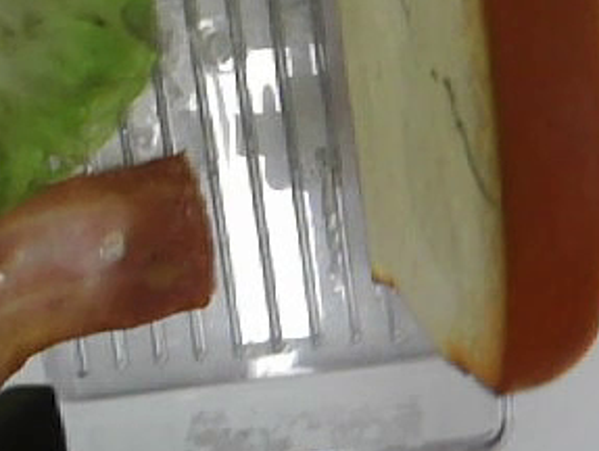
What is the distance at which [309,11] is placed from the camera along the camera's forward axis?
0.901 ft

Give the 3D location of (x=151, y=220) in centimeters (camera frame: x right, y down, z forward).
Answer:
(-4.0, -0.2, 28.5)

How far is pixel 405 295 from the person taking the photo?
9.06 inches

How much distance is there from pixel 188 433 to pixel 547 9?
0.196m

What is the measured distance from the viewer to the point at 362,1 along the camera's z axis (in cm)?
23.1

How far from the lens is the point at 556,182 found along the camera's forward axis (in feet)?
0.475

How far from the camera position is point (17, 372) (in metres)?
0.279

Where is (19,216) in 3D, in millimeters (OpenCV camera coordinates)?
(-72, -3, 280)

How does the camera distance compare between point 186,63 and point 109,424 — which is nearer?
point 186,63

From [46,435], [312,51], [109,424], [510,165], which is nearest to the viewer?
[46,435]

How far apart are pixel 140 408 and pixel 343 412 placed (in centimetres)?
5.7

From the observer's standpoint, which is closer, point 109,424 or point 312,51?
point 312,51

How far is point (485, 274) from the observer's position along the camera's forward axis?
0.159m

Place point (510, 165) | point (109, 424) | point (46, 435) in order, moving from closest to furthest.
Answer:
point (46, 435), point (510, 165), point (109, 424)

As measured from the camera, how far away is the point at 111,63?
27.2cm

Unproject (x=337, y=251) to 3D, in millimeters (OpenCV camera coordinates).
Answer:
(10, 7, 287)

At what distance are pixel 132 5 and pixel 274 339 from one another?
99 mm

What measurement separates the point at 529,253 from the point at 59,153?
16.2cm

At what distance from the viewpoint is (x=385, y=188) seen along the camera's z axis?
0.790 ft

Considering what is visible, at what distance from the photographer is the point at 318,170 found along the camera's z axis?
0.283 meters

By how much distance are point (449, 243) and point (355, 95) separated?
9.2 cm

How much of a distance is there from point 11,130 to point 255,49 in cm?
6.5
